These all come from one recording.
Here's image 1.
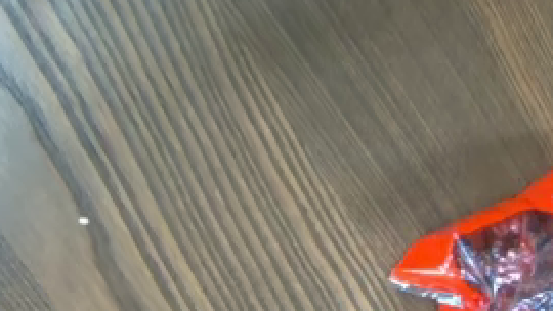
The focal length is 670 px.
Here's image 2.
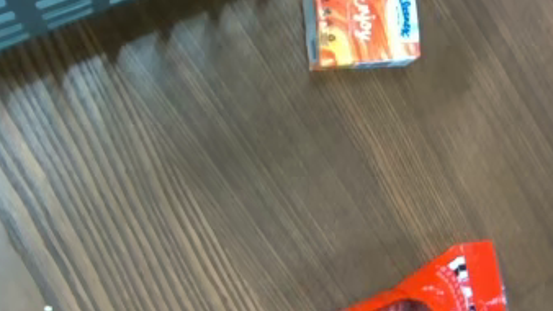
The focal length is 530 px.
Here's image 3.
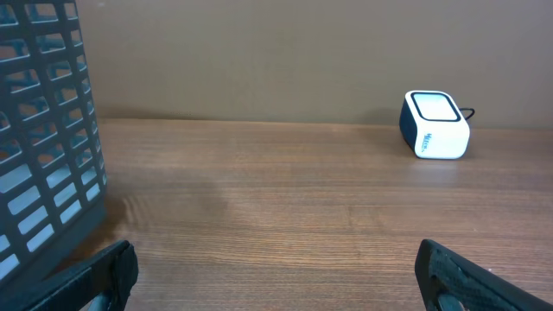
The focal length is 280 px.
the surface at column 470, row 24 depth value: 20.7 inches.
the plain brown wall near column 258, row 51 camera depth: 22.3 inches.
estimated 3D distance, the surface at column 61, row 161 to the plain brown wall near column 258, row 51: 16.0 inches.
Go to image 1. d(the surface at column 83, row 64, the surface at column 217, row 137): 3.0 inches.
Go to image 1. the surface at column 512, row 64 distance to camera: 14.5 inches.
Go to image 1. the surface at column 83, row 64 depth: 13.5 inches.
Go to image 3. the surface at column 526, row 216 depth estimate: 14.4 inches.
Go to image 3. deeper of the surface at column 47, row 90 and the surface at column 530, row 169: The surface at column 530, row 169.
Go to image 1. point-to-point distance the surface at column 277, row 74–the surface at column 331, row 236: 3.6 inches.
